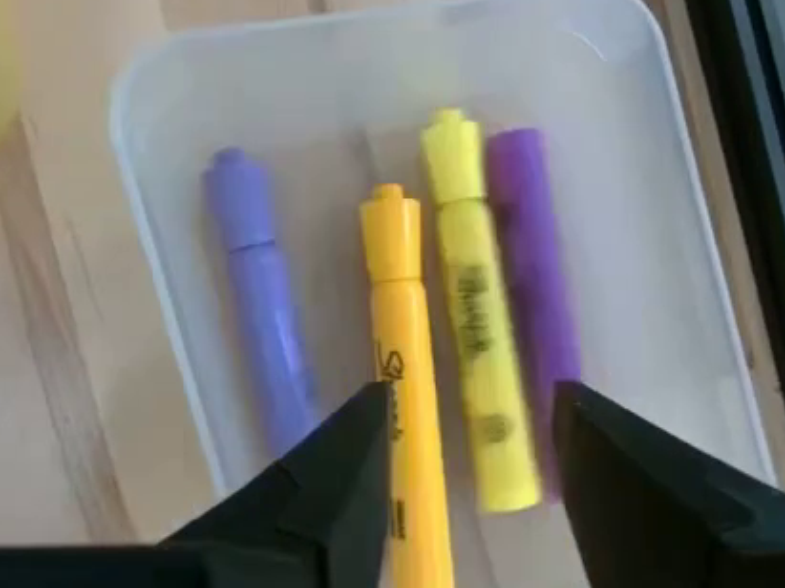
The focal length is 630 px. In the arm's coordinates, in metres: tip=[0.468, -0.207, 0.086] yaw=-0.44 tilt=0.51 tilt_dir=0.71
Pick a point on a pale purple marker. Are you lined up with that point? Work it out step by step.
Pale purple marker: at (253, 294)
Going straight down, the gripper lands at: (391, 398)
Offset right in the image ≈ -0.043 m
Offset up in the image ≈ 0.030 m
Image right, in the arm's axes = (cos(yaw), sin(yaw)) = (cos(-0.44), sin(-0.44)) = (0.905, -0.426)
Image up, in the arm's axes = (-sin(yaw), cos(yaw)) = (0.426, 0.905)
Move = offset right × image right + offset up × image up = -0.043 × (0.905, -0.426) + 0.030 × (0.426, 0.905) = (-0.026, 0.045) m
Goal = tip + move = (0.468, -0.207) + (-0.026, 0.045) = (0.442, -0.162) m
Length of the move = √((-0.026)² + 0.045²) = 0.052 m
Lined up (within 0.02 m)? 0.052 ≥ 0.02, so no
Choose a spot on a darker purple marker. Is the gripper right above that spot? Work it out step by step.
Darker purple marker: at (522, 239)
Going straight down, the gripper lands at: (391, 398)
Offset right in the image ≈ 0.040 m
Offset up in the image ≈ 0.051 m
Image right, in the arm's axes = (cos(yaw), sin(yaw)) = (cos(-0.44), sin(-0.44)) = (0.905, -0.426)
Image up, in the arm's axes = (-sin(yaw), cos(yaw)) = (0.426, 0.905)
Move = offset right × image right + offset up × image up = 0.040 × (0.905, -0.426) + 0.051 × (0.426, 0.905) = (0.058, 0.029) m
Goal = tip + move = (0.468, -0.207) + (0.058, 0.029) = (0.526, -0.178) m
Length of the move = √(0.058² + 0.029²) = 0.065 m
Lined up (within 0.02 m)? 0.065 ≥ 0.02, so no
